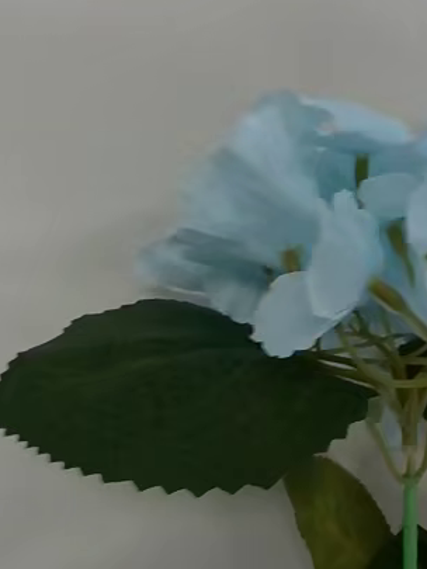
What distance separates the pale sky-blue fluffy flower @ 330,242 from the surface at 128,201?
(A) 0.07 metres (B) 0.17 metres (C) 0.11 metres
C
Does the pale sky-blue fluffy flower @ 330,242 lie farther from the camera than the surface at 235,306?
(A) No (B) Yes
A
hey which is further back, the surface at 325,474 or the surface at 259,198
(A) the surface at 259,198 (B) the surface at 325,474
B
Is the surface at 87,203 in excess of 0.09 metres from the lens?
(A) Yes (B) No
A
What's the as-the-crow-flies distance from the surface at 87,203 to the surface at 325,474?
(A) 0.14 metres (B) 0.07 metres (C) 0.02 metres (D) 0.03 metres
A
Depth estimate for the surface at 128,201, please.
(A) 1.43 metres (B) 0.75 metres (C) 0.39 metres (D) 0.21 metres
D
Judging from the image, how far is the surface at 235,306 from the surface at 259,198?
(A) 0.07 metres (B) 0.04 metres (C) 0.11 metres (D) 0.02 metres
B
